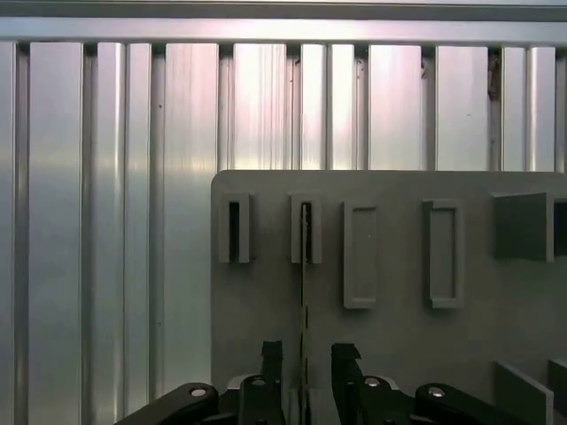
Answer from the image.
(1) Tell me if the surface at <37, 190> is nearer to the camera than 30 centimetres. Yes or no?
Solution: Yes
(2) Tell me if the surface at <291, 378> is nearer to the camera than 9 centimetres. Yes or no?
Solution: No
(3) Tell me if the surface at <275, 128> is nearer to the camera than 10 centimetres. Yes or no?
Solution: No
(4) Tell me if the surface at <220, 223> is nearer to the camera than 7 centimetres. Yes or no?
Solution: No
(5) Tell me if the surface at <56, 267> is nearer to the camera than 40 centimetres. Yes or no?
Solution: Yes
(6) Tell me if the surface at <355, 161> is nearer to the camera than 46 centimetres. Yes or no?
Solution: Yes
